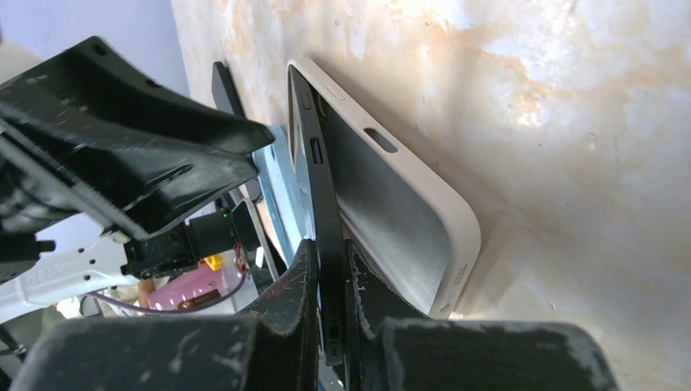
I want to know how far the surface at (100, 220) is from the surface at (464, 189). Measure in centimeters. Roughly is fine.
20 cm
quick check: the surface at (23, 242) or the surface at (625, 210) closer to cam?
the surface at (625, 210)
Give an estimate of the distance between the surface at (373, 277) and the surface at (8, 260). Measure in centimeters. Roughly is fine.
29 cm
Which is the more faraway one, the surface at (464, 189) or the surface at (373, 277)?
the surface at (464, 189)
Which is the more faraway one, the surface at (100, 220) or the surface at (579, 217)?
the surface at (100, 220)
